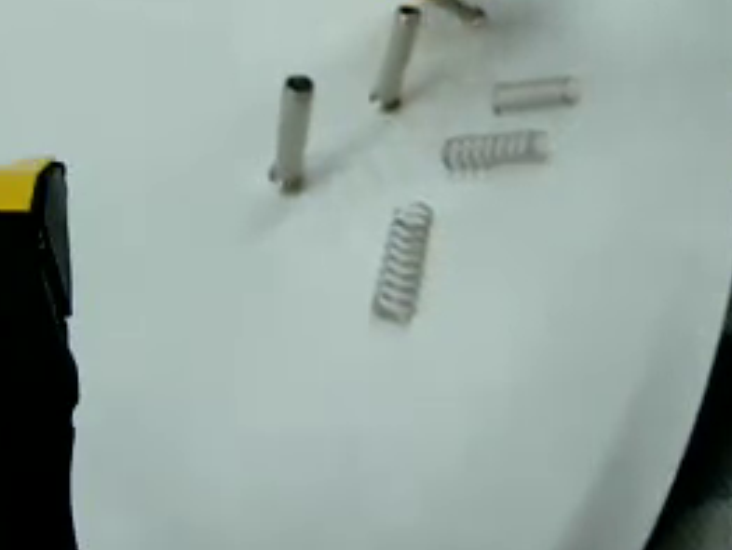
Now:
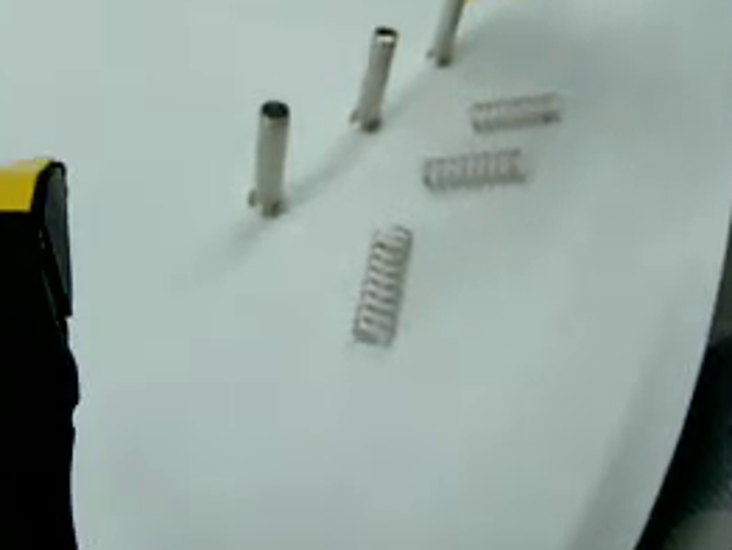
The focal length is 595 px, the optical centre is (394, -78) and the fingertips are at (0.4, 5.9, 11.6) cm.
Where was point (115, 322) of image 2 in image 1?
[134, 301]
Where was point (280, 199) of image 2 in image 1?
[301, 176]
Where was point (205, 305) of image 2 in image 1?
[224, 282]
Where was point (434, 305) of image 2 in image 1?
[452, 284]
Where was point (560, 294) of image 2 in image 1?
[578, 274]
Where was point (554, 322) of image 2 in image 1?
[572, 302]
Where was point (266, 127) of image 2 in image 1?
[290, 101]
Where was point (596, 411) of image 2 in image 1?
[612, 394]
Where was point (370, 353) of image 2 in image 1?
[389, 331]
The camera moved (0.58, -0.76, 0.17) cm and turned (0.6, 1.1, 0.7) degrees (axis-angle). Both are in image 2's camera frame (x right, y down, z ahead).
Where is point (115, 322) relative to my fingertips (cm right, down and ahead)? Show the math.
Match in image 1: (134, 301)
Lens distortion: too large to triangulate
Estimated depth ≈ 16.0 cm
Right of the camera ≈ -10.0 cm
Down from the camera ≈ 14.4 cm
From the fingertips = (right, down, depth) - fingertips = (-10.0, 14.4, 16.0) - (0.4, 5.9, 11.6) = (-10.4, 8.5, 4.4) cm
Would the fingertips close on that exact spot? no
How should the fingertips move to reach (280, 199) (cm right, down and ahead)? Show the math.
Match in image 1: (301, 176)
Lens distortion: too large to triangulate
Estimated depth ≈ 23.0 cm
Right of the camera ≈ -4.9 cm
Down from the camera ≈ 11.8 cm
From the fingertips = (right, down, depth) - fingertips = (-4.9, 11.8, 23.0) - (0.4, 5.9, 11.6) = (-5.3, 5.9, 11.4) cm
Would the fingertips close on that exact spot? no
